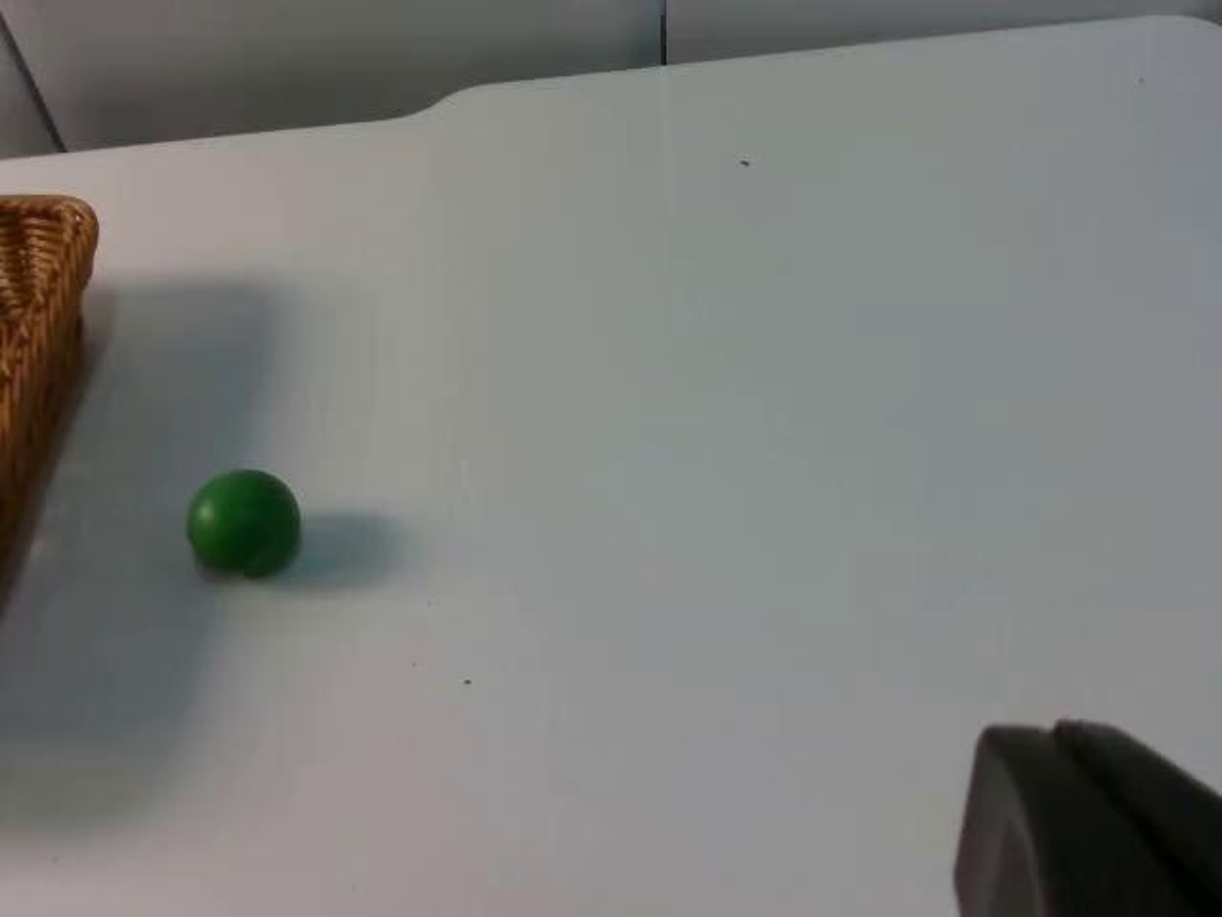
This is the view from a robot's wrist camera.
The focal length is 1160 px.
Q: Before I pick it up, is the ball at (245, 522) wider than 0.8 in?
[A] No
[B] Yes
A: B
